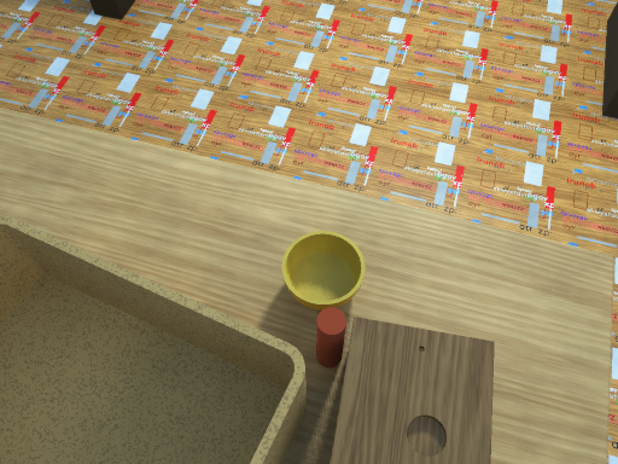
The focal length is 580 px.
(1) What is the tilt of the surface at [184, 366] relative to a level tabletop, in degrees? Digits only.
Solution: 0
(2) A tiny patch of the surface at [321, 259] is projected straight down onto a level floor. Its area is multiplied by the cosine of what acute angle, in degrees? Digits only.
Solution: 1
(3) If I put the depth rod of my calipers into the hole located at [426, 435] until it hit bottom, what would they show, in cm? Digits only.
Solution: 0.5
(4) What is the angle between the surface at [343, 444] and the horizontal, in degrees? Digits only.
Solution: 0
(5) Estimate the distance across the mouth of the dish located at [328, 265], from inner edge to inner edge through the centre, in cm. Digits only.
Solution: 6.6
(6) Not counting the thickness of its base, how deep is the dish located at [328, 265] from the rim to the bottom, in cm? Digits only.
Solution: 2.4
